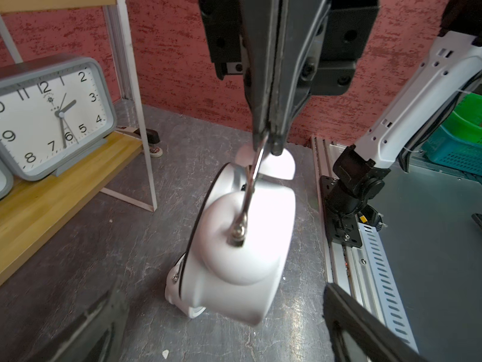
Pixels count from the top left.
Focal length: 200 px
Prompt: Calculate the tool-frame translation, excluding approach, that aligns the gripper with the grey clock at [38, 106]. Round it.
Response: 8 inches left, then 2 inches up

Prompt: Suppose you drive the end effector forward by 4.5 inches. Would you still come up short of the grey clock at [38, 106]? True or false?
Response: true

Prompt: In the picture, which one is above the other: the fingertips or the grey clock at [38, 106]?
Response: the grey clock at [38, 106]

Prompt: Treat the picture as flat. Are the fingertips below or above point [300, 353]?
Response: above

